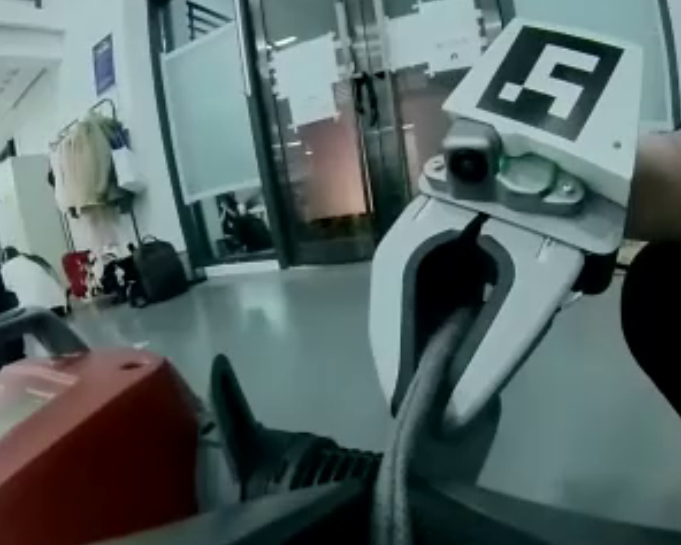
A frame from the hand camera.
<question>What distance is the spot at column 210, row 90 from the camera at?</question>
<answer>2.55 m</answer>
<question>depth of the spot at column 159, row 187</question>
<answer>2.71 m</answer>
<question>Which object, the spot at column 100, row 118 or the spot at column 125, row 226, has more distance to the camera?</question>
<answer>the spot at column 125, row 226</answer>
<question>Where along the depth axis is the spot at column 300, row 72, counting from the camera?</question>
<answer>2.23 m</answer>
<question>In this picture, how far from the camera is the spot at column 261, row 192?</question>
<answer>2.65 m</answer>
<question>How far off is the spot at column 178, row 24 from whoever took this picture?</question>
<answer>2.56 m</answer>
